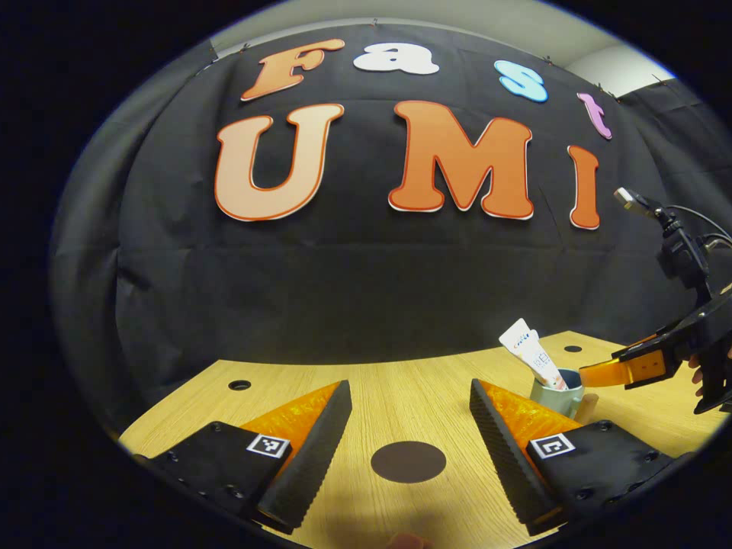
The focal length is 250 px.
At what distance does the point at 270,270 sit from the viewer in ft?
1.682

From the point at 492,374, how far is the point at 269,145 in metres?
0.807

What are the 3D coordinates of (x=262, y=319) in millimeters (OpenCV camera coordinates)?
(-249, 118, 536)

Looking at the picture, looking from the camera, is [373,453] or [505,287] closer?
[373,453]

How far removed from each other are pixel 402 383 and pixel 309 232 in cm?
41.5

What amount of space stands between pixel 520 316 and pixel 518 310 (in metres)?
0.022

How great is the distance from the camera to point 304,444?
0.242ft

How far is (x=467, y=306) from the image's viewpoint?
54.6 cm

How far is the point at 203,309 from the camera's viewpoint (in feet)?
1.746

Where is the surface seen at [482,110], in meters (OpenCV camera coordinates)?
(0.261, -0.475, 0.427)

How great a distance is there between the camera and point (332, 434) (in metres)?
0.100

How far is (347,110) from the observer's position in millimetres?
453

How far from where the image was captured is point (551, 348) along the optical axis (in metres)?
0.516

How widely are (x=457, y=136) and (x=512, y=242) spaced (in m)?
0.319

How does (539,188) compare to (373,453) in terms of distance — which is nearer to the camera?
(373,453)

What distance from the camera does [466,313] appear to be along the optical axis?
0.551 metres

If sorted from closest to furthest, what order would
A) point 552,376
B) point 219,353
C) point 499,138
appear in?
1. point 552,376
2. point 499,138
3. point 219,353

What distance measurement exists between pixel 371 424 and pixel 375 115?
2.313 feet

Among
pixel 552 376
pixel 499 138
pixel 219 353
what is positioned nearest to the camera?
pixel 552 376

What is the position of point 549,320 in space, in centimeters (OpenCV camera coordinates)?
(53.4, 15.6, 55.9)

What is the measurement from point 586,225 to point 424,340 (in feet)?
2.013

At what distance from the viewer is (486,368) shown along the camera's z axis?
0.499 meters

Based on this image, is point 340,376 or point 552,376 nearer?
point 552,376
